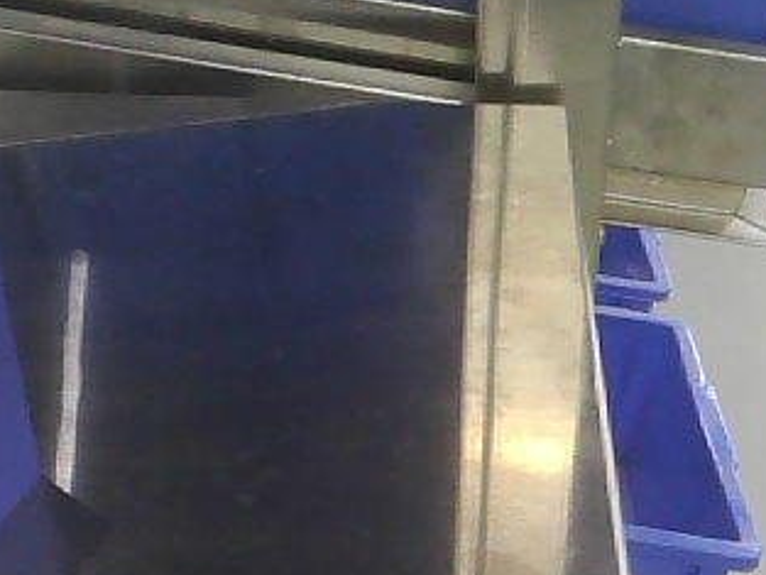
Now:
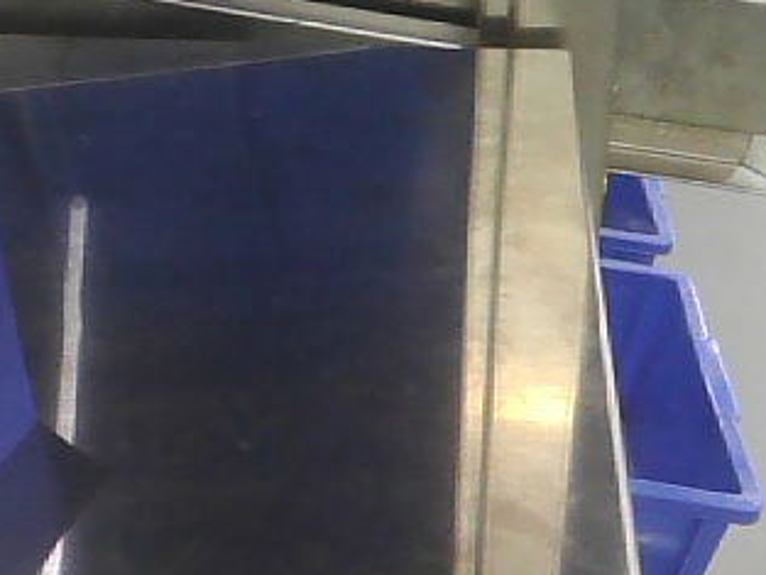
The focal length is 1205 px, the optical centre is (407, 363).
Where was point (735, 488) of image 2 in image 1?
[733, 534]
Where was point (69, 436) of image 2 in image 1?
[71, 489]
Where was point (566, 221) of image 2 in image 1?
[563, 275]
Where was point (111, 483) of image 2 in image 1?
[114, 537]
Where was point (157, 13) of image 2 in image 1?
[161, 69]
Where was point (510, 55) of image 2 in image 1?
[507, 110]
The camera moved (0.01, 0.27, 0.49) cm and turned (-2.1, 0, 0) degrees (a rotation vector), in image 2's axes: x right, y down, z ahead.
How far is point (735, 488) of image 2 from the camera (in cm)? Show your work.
Same point in image 1: (733, 534)
Lens distortion: small
With the camera's turn undone = (733, 534) rotated by (2.1, 0, 0) degrees = (732, 489)
Parallax in x = 732 - 735 = -3 px, too small to triangulate
Estimated depth: about 94.8 cm
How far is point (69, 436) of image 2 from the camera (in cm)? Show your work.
Same point in image 1: (71, 489)
Lens distortion: small
With the camera's turn undone = (71, 489) rotated by (2.1, 0, 0) degrees = (72, 445)
Parallax in y = 445 - 436 = 9 px, too small to triangulate
Estimated depth: about 31.0 cm
